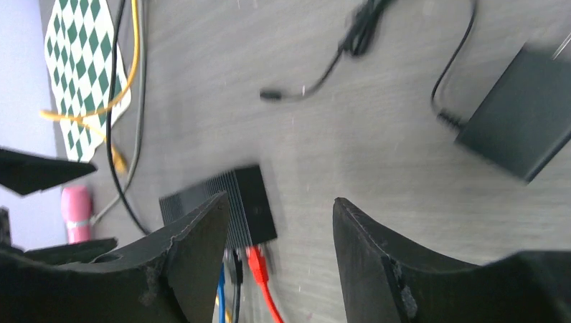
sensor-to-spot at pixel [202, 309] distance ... 102 mm
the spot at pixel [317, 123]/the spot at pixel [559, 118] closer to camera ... the spot at pixel [559, 118]
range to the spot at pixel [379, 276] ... 73 mm
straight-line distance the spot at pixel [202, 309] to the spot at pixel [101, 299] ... 58 mm
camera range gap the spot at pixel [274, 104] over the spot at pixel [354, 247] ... 155 mm
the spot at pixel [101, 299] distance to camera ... 51 mm
